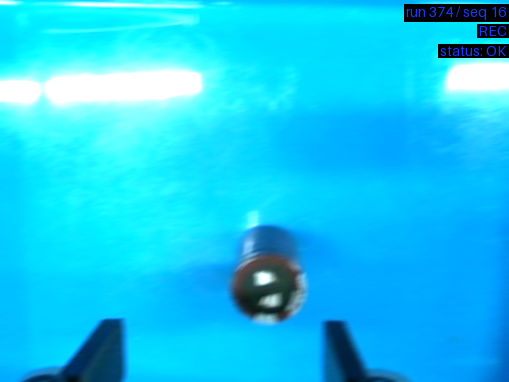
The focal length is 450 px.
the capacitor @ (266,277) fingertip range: 3.3 centimeters
